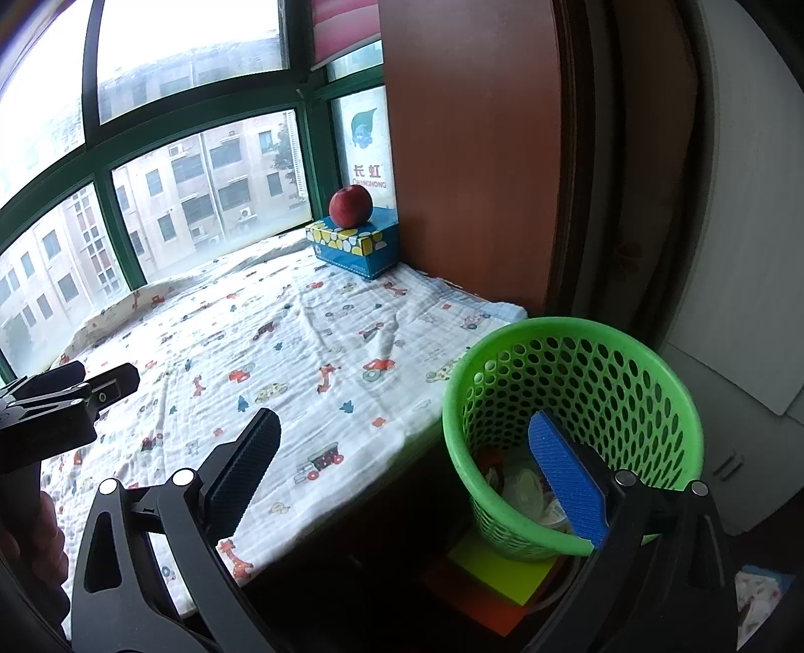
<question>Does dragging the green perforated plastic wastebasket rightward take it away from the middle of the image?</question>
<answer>Yes</answer>
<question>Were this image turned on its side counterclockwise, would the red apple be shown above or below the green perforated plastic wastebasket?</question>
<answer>Below</answer>
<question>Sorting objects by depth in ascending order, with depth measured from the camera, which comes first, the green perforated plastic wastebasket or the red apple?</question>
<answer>The green perforated plastic wastebasket</answer>
